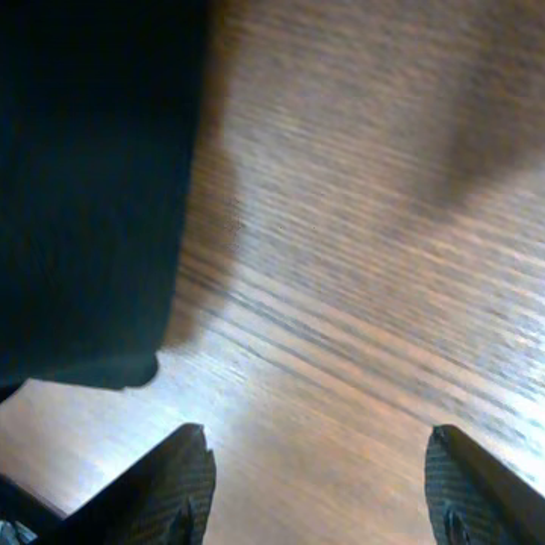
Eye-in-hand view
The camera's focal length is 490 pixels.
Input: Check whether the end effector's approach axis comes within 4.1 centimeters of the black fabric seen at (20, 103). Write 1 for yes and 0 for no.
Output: 0
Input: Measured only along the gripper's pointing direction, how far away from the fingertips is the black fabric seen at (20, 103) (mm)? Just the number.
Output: 36
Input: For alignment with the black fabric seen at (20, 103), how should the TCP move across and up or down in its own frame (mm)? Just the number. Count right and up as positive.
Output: [-62, 61]
